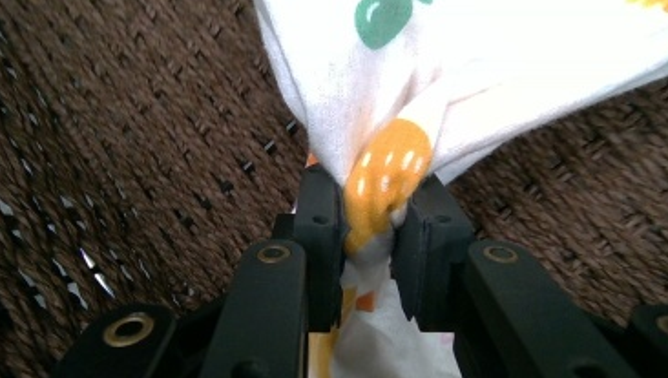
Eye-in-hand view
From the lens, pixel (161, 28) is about 16.3 cm away.
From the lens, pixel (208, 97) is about 16.0 cm away.
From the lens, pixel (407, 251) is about 8.8 cm away.
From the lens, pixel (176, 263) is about 16.7 cm away.
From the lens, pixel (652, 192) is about 12.7 cm away.
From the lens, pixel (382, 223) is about 9.5 cm away.
